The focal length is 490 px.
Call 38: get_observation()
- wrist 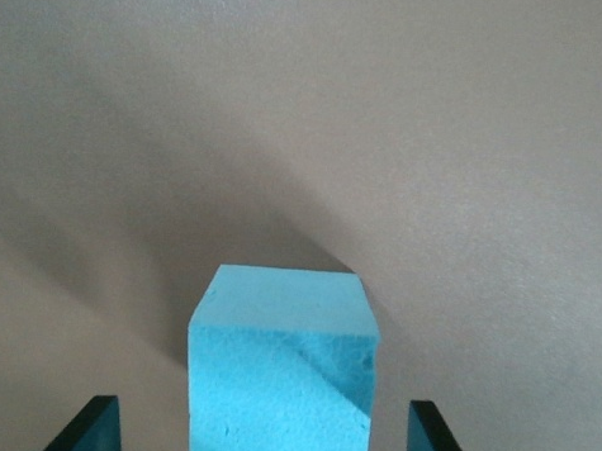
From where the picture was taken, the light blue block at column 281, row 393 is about 15.5 centimetres away.
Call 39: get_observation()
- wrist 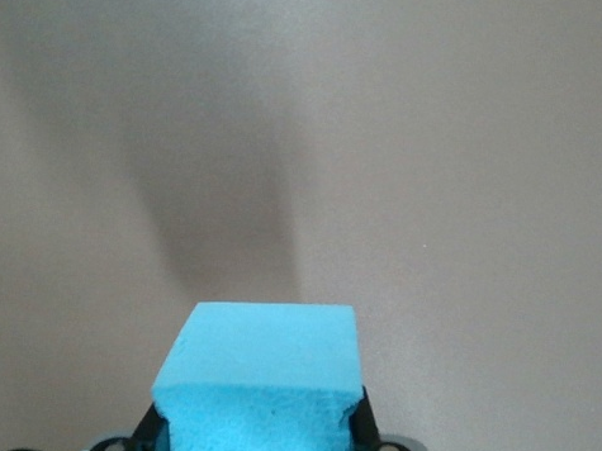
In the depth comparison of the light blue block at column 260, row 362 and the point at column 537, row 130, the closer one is the light blue block at column 260, row 362.
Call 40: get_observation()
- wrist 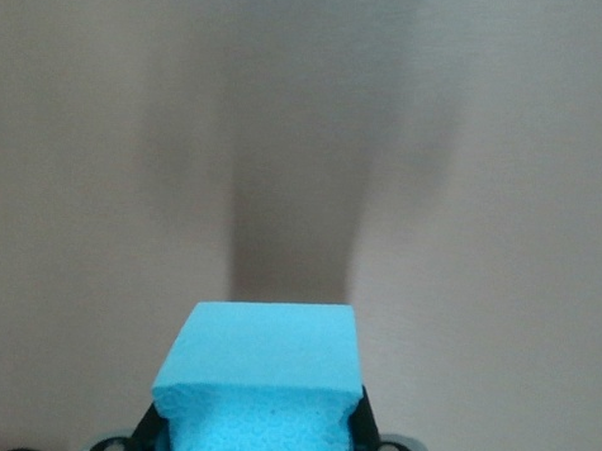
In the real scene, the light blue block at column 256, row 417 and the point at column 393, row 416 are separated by 14.4 centimetres, point to point.
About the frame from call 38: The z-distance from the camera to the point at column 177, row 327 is 21.4 centimetres.
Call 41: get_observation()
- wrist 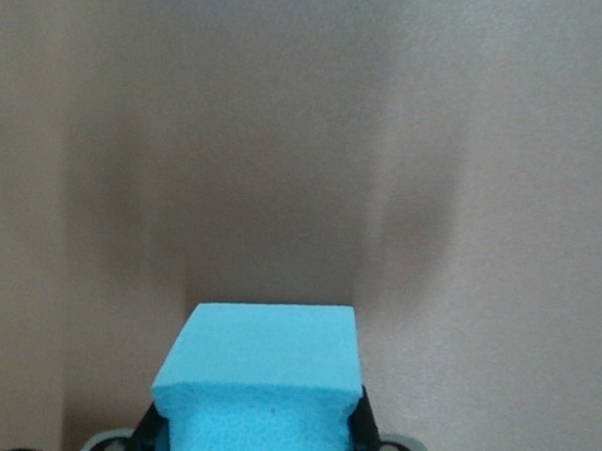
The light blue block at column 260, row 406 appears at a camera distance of 12.7 centimetres.
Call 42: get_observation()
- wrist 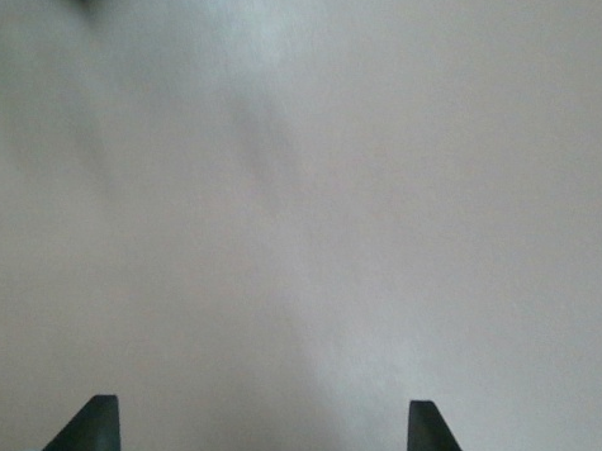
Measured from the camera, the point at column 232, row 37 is 30.2 centimetres away.
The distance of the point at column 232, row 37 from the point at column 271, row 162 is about 8.0 centimetres.
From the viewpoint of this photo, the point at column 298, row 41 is 30.5 centimetres away.
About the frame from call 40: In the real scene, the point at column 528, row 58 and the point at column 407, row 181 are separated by 7.7 centimetres, point to point.
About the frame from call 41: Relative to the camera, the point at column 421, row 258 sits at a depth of 18.1 centimetres.
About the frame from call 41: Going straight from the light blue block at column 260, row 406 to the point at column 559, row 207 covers 12.4 centimetres.
